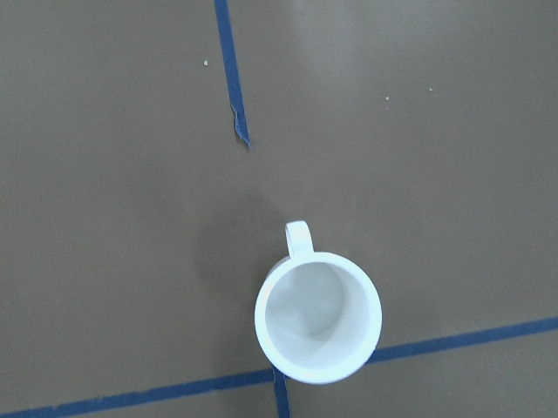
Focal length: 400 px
How far into the scene is the spot at (442, 284), counting from the camera? Measure in centimetres.
Answer: 31.7 cm.
Compute the depth of the spot at (1, 224) in camera coordinates. Measure in centimetres.
Answer: 30.0 cm.
Camera-to-spot at (397, 365) range? Measure in centimetres.
Answer: 31.3 cm.
between the spot at (371, 314) and the spot at (455, 240) which is further from camera
Answer: The spot at (455, 240).
what is distance of the spot at (412, 164) to the camera
Measure in centimetres.
Answer: 31.9 cm.
Distance of the spot at (209, 169) from the lens? Measure in centimetres.
Answer: 31.0 cm.
